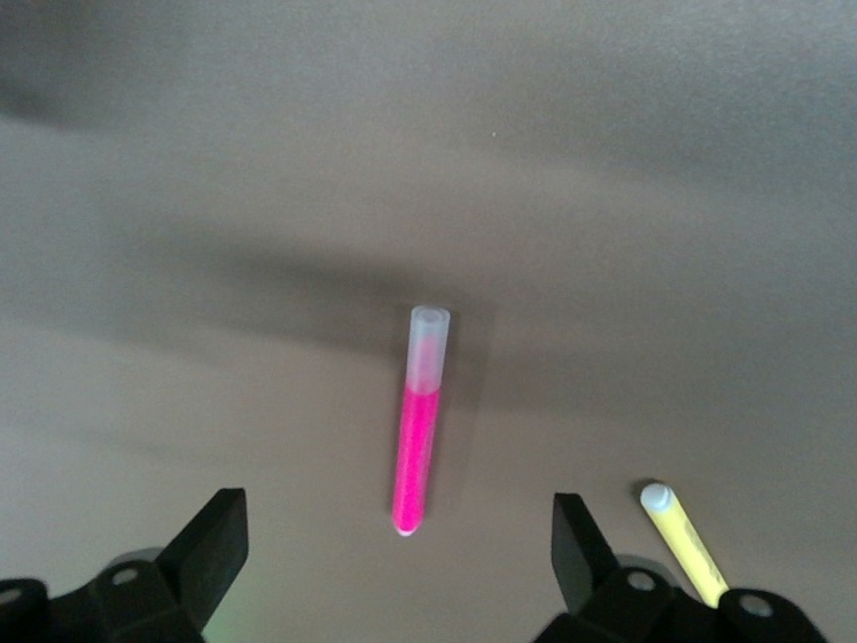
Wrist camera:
- What distance separates the pink marker from the camera? I need it in m. A rough figure will do. Just the number.
= 0.21
